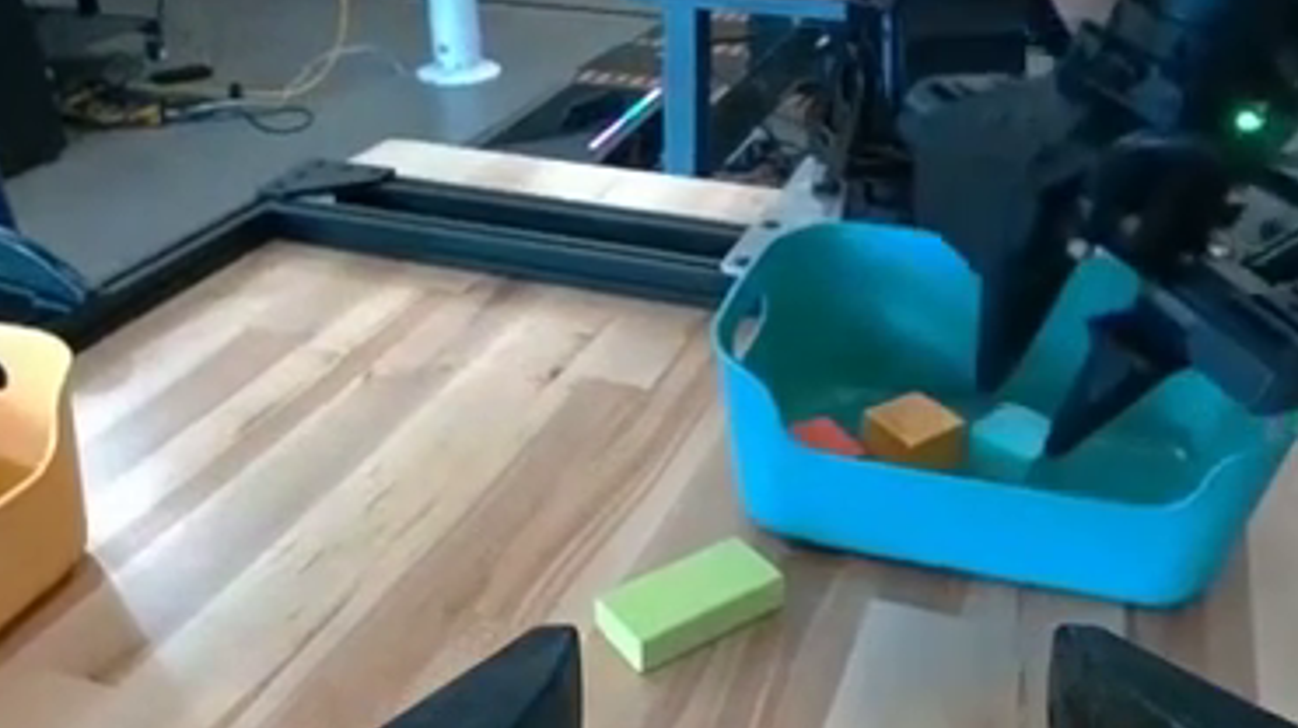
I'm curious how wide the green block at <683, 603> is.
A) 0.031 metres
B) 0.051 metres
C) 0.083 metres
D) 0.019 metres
A
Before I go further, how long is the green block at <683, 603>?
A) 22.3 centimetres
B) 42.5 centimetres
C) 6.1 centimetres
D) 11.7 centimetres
C
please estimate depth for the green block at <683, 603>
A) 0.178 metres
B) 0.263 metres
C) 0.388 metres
C
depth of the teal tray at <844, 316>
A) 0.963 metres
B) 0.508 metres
B
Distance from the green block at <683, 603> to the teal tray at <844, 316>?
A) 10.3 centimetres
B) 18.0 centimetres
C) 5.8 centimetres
B
